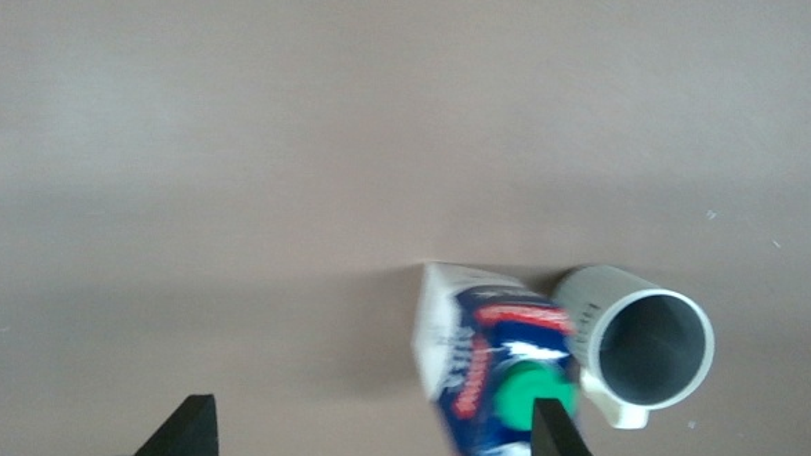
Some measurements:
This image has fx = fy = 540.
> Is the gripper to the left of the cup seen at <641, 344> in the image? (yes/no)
Yes.
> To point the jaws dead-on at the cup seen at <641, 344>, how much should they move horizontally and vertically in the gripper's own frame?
Go 20 cm to the right and 5 cm down.
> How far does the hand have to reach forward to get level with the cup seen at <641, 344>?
About 25 cm along the axis.
